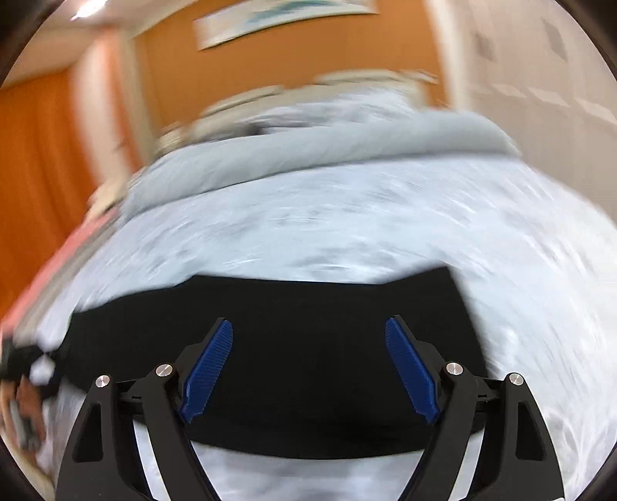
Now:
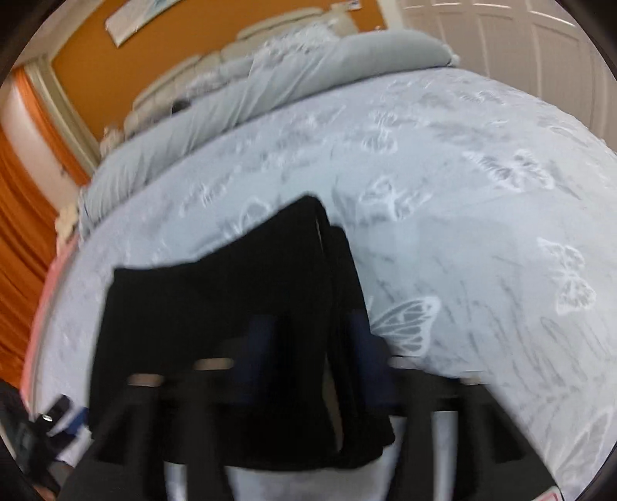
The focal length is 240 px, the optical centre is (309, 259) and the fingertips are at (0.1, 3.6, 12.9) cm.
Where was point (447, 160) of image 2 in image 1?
[513, 241]
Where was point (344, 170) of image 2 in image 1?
[435, 234]
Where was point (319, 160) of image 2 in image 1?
[412, 221]
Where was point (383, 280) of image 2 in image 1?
[481, 319]
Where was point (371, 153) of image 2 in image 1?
[456, 225]
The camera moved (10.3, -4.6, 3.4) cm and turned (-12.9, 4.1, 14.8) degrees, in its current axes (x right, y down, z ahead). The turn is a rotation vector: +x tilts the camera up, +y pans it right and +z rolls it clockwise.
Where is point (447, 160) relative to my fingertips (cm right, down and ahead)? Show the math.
In image 1: (513, 241)
Lens distortion: too large to triangulate
Estimated depth ≈ 23.4 cm
Right of the camera ≈ 16.4 cm
Down from the camera ≈ -11.7 cm
From the fingertips = (right, down, depth) − fingertips = (16.4, -11.7, 23.4) − (0.1, 3.6, 12.9) = (16.3, -15.3, 10.5) cm
Between the fingers? no
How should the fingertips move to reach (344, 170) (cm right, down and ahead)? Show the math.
In image 1: (435, 234)
Lens distortion: too large to triangulate
Estimated depth ≈ 28.5 cm
Right of the camera ≈ 4.3 cm
Down from the camera ≈ -11.1 cm
From the fingertips = (right, down, depth) − fingertips = (4.3, -11.1, 28.5) − (0.1, 3.6, 12.9) = (4.2, -14.7, 15.6) cm
Between the fingers? no
